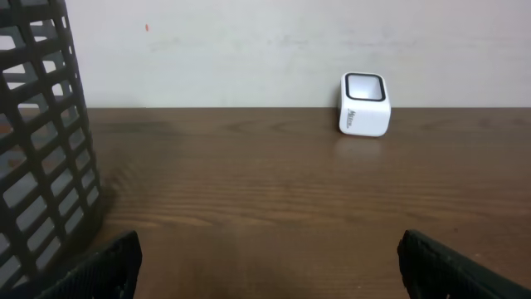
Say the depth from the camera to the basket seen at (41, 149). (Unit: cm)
Roughly 20.3 centimeters from the viewpoint.
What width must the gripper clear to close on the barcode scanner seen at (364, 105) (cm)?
Close to 9.2 centimeters.
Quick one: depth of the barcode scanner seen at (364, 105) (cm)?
I'd say 48.8 centimeters.
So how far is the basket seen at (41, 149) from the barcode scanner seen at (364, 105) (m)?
Straight line: 0.457 meters.
